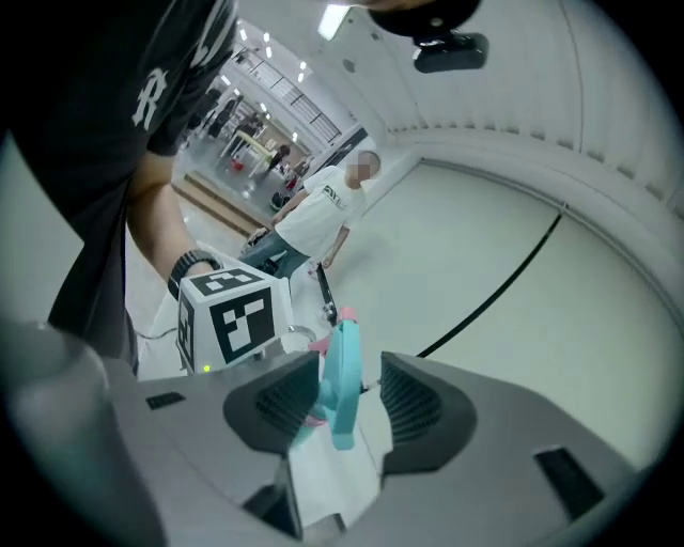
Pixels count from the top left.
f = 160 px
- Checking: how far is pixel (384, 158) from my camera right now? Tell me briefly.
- Pixel (384, 158) sits about 2.2m away.
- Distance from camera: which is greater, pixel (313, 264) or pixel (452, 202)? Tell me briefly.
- Pixel (313, 264) sits farther back.
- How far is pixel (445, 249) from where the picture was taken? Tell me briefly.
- 1.2m or so.
